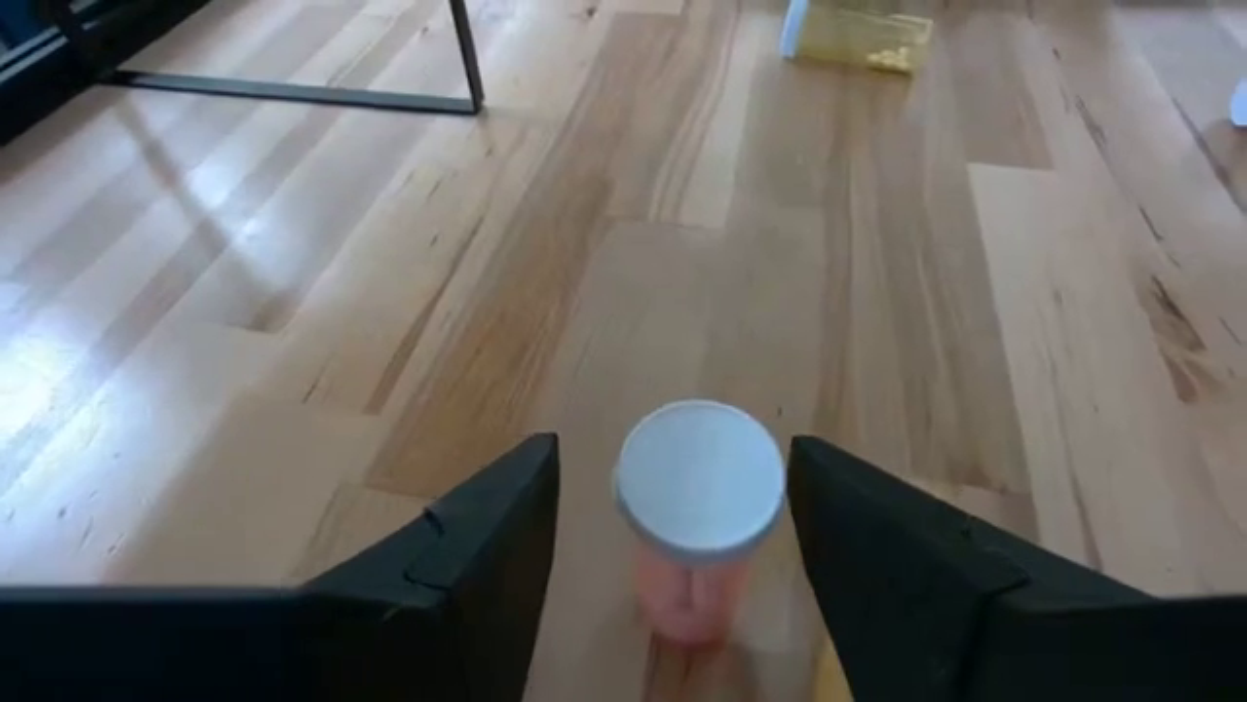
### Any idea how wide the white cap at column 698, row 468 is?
2.6 cm

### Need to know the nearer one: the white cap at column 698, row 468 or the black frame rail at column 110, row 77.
the white cap

